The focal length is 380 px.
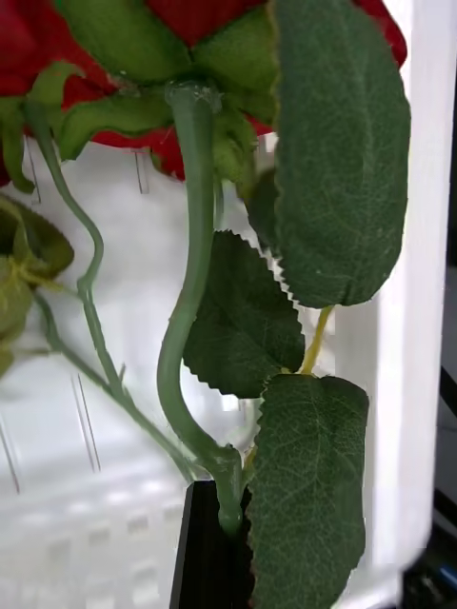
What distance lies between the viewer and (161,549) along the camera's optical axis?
0.240 m

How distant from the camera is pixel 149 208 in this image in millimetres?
232

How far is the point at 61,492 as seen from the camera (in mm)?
256

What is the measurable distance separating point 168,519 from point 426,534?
1.033 feet

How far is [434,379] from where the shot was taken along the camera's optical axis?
13.82 inches

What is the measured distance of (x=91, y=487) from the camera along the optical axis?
10.32 inches

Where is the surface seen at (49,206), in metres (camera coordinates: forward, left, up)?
(0.214, 0.100, 0.058)

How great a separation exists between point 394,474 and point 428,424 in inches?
7.63

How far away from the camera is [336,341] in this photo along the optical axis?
0.675 ft

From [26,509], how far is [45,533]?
2.1 cm

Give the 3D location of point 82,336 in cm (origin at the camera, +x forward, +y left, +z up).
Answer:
(23.7, 9.0, -1.9)

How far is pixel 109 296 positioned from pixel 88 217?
5.0cm

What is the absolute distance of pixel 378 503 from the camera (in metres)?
0.204

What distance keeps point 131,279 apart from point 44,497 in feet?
0.531

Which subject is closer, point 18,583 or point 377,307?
point 377,307

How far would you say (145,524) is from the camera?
256mm

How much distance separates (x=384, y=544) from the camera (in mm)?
213

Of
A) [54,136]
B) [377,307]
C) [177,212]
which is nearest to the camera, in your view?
[377,307]

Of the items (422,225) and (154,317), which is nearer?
(154,317)

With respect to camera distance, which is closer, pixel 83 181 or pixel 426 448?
pixel 83 181

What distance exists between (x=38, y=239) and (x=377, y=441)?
0.211m

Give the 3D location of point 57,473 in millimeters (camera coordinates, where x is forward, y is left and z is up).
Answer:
(252, 113, -114)

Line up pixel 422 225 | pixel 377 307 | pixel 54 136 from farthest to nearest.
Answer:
pixel 422 225, pixel 54 136, pixel 377 307
